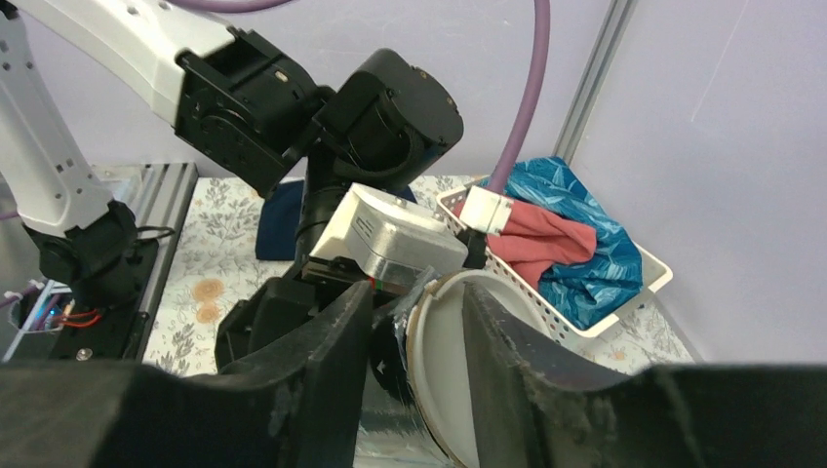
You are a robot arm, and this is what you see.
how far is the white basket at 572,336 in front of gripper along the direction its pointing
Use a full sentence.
Depth-wise, along the approach, the white basket at 572,336 lies in front of the fingers by 5.9 in.
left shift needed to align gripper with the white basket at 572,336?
No
